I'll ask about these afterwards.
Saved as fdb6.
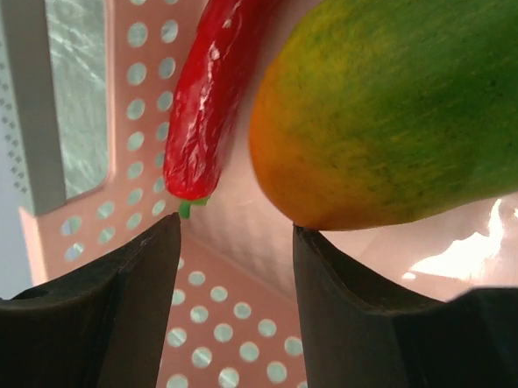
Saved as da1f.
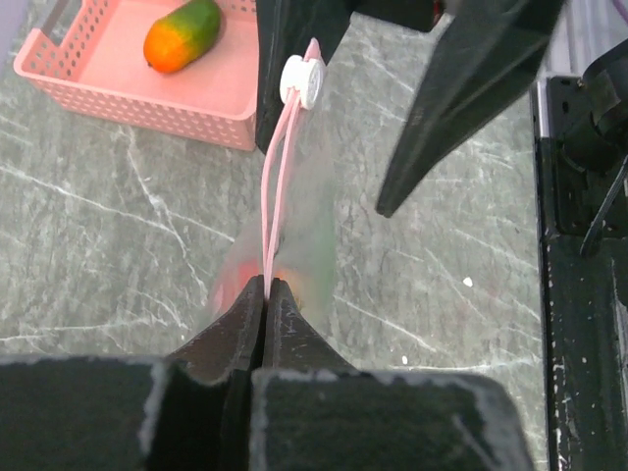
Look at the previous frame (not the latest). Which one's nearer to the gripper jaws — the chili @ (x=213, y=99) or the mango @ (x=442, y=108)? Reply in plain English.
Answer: The chili sits closer.
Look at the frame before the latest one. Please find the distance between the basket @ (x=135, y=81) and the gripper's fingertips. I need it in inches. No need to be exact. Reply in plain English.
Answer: Distance is 3 in.
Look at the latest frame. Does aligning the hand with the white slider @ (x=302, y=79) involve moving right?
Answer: Yes
